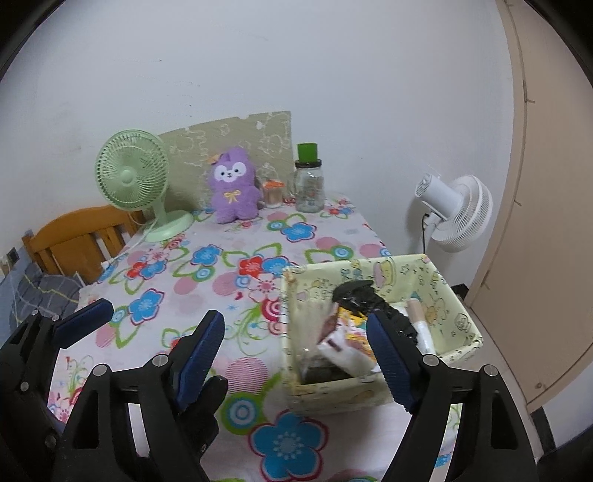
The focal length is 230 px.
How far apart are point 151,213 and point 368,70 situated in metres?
0.889

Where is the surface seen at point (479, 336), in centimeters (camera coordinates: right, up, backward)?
(18.3, -8.1, -16.0)

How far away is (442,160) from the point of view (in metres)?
0.706

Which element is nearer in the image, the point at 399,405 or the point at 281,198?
the point at 399,405

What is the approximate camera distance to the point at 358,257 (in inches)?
17.47

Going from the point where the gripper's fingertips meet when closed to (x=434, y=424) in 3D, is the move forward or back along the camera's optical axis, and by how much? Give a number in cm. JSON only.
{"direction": "back", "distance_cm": 8.7}

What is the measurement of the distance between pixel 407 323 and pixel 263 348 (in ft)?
0.618

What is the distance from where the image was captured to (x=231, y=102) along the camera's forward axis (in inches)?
21.69

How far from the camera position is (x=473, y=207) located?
533 mm

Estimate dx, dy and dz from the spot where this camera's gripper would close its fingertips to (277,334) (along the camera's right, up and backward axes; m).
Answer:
(-0.025, -0.077, -0.180)

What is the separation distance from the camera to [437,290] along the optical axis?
0.236m

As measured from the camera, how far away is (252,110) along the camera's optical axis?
575 mm

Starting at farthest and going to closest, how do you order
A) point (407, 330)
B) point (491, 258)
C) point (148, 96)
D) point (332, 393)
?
point (491, 258), point (148, 96), point (407, 330), point (332, 393)

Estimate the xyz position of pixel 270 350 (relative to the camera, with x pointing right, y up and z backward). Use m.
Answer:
(-0.033, -0.130, -0.288)

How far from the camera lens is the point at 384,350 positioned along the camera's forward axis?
88 mm

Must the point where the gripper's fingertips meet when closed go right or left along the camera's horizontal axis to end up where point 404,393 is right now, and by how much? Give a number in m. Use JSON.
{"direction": "right", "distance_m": 0.039}

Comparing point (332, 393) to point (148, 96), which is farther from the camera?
point (148, 96)

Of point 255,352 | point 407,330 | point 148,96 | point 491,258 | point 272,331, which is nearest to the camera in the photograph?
point 407,330

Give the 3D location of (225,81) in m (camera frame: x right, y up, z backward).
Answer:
(-0.203, 0.510, -0.507)

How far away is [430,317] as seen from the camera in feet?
0.812

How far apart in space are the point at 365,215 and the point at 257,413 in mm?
748

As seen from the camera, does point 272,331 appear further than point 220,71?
No

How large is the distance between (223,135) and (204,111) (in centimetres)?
10.2

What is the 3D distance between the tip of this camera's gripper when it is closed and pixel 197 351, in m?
0.064

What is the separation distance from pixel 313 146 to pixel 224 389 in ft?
1.848

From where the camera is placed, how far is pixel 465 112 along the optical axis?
586 millimetres

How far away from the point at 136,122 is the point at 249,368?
0.775 metres
